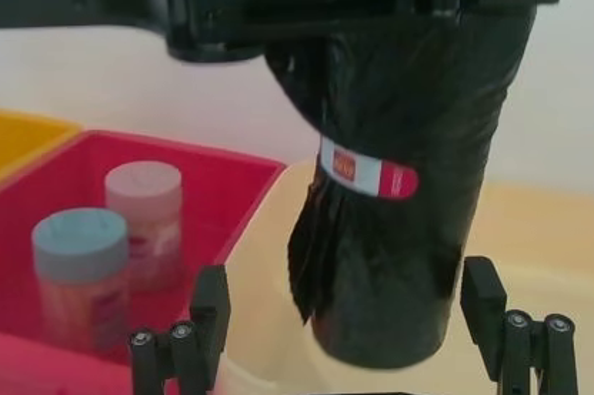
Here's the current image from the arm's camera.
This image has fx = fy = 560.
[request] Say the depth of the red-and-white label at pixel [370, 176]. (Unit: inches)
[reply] 5.8 in.
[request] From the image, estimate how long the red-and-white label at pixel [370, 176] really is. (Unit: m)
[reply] 0.028 m.
